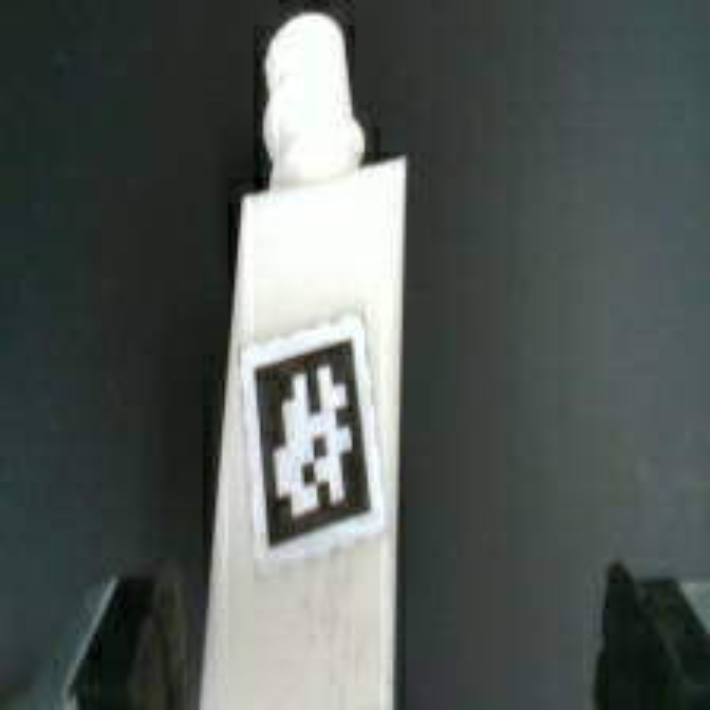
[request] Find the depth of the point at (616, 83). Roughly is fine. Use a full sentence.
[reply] The camera depth at the point at (616, 83) is 159 mm.
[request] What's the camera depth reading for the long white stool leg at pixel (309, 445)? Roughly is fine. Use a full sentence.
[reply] Measured from the camera, the long white stool leg at pixel (309, 445) is 98 mm away.
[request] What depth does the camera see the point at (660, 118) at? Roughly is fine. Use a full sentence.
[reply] The camera's distance to the point at (660, 118) comes out to 159 mm.
